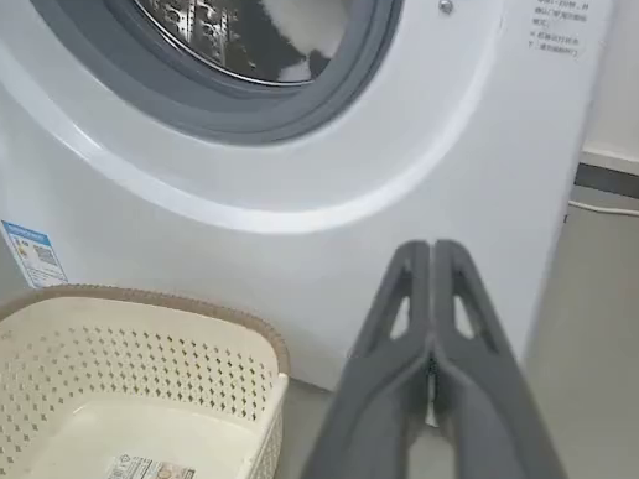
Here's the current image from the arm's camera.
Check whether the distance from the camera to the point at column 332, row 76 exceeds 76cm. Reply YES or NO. NO
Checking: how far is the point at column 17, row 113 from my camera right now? about 60.0cm
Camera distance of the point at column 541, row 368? about 69.8cm
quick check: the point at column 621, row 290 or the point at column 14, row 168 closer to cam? the point at column 14, row 168
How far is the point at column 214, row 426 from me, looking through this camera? about 66.9cm
